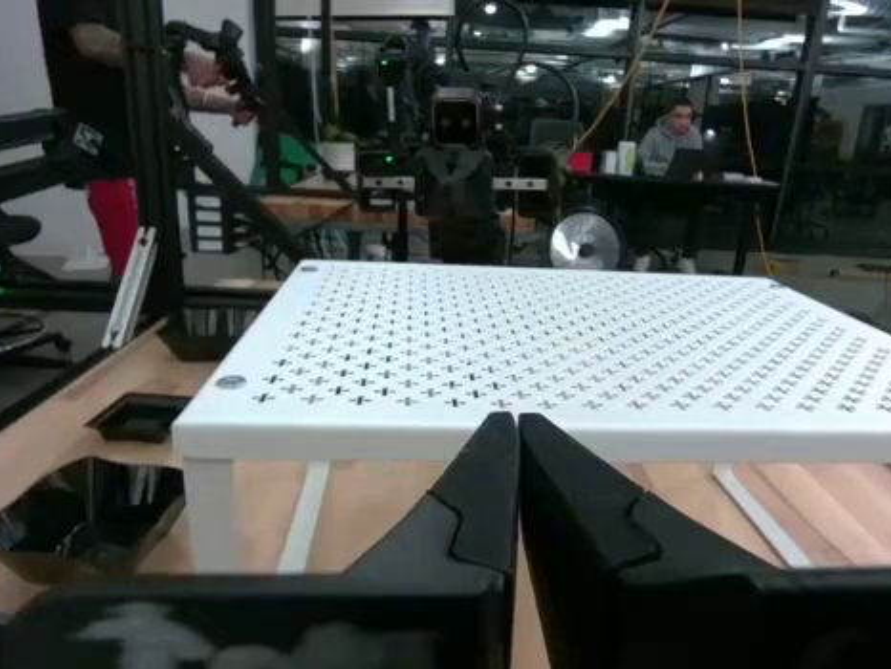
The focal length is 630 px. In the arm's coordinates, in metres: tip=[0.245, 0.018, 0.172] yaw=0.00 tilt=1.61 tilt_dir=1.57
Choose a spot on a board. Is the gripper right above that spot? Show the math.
Board: pixel (628, 354)
Going straight down, the gripper lands at: (521, 620)
Error right in the picture ≈ 0.058 m
Error up in the picture ≈ 0.158 m
Picture right, in the arm's axes = (cos(yaw), sin(yaw)) = (cos(0.00), sin(0.00)) = (1.000, 0.000)
Picture up, in the arm's axes = (-sin(yaw), cos(yaw)) = (0.000, 1.000)
Move = error right × picture right + error up × picture up = 0.058 × (1.000, 0.000) + 0.158 × (0.000, 1.000) = (0.058, 0.158) m
Target = tip + move = (0.245, 0.018) + (0.058, 0.158) = (0.303, 0.176) m
Length of the move = √(0.058² + 0.158²) = 0.168 m
Lined up (within 0.02 m)? 0.168 ≥ 0.02, so no
